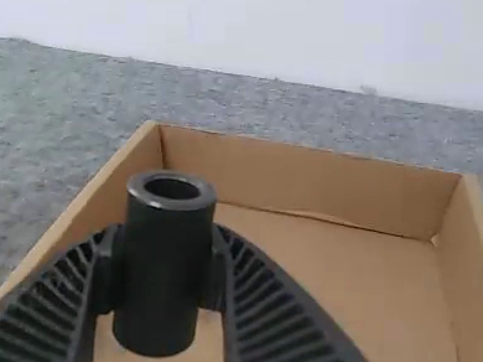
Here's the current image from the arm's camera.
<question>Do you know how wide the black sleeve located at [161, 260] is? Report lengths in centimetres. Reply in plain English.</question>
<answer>From the image, the width of the black sleeve located at [161, 260] is estimated at 1.8 cm.</answer>
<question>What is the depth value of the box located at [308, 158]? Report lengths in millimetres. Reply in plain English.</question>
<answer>The camera is separated from the box located at [308, 158] by 263 mm.</answer>
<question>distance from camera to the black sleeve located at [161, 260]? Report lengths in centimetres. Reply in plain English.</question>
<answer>In this image, the depth of the black sleeve located at [161, 260] is roughly 10.8 cm.</answer>
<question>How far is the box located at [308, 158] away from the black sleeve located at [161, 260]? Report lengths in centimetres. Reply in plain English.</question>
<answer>The direct distance between the box located at [308, 158] and the black sleeve located at [161, 260] works out to 16.8 cm.</answer>
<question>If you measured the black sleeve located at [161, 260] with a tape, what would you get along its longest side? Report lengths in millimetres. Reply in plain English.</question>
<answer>Taking its longest dimension, the black sleeve located at [161, 260] measures about 38 mm.</answer>
